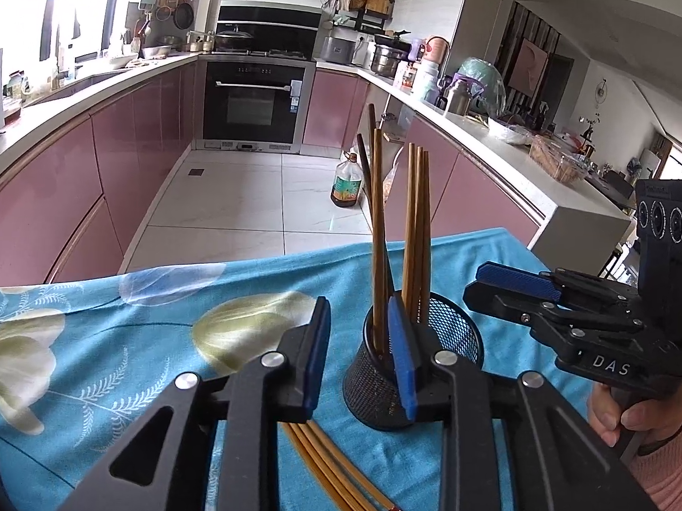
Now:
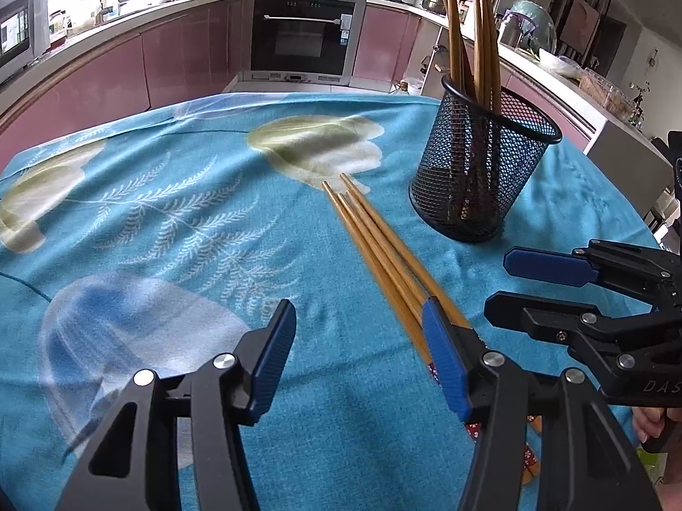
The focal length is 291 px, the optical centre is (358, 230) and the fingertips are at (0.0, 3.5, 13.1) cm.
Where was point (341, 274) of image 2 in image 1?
[291, 478]
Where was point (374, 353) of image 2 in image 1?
out of view
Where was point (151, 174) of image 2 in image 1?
[116, 376]
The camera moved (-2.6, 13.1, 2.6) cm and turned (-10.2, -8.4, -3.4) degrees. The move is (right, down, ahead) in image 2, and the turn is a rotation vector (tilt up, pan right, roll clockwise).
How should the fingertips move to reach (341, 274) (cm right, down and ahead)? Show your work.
Match in image 1: (291, 478)
Lens distortion: too large to triangulate
Depth ≈ 16.8 cm
Right of the camera = (x − centre x) × depth / focal length = (341 − 358) × 16.8 / 291 = -1.0 cm
Down from the camera = (y − centre y) × depth / focal length = (274 − 230) × 16.8 / 291 = 2.5 cm
Offset = (right, down, depth) − fingertips = (-1.0, 2.5, 16.8) − (0.0, 3.5, 13.1) = (-1.0, -1.0, 3.7) cm
Between the fingers? no
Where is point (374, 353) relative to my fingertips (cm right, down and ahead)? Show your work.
Match in image 1: out of view, so can't triangulate
Depth ≈ 13.9 cm
Right of the camera ≈ 0.8 cm
Down from the camera ≈ 6.3 cm
Offset = (right, down, depth) − fingertips = (0.8, 6.3, 13.9) − (0.0, 3.5, 13.1) = (0.8, 2.8, 0.8) cm
Between the fingers? no
